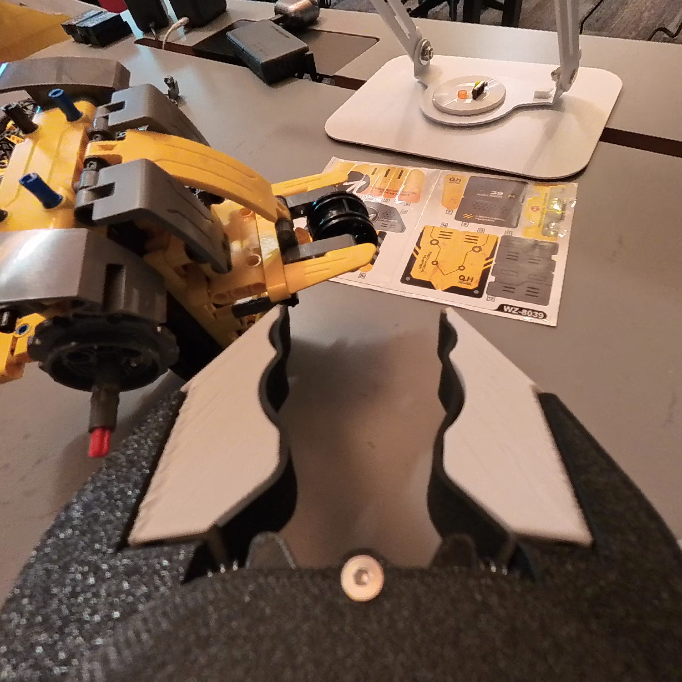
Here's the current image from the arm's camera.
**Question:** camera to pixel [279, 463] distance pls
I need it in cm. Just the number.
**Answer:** 7.4

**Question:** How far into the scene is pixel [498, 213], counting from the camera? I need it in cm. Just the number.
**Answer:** 24.5

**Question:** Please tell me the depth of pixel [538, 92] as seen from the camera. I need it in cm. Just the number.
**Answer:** 29.2

